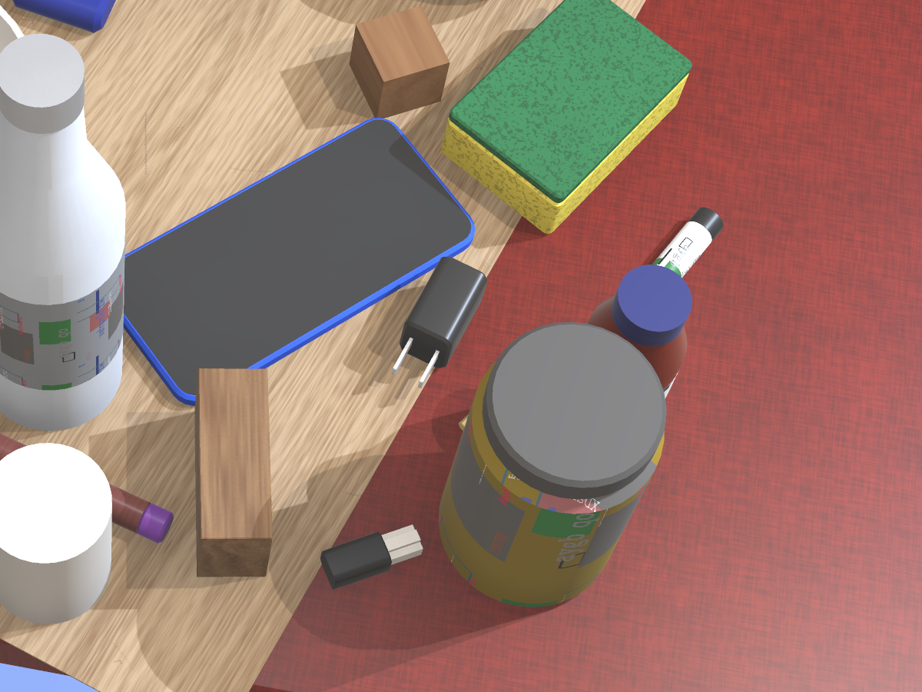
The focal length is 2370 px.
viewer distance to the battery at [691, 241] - 42.2 inches.
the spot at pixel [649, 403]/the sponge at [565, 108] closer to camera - The spot at pixel [649, 403].
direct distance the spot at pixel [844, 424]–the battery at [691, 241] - 4.2 inches.
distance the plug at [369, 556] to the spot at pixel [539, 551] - 3.3 inches.
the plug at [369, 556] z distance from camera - 38.7 inches.
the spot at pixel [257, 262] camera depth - 41.0 inches.
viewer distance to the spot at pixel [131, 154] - 42.0 inches.
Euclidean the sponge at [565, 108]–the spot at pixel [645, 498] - 7.1 inches.
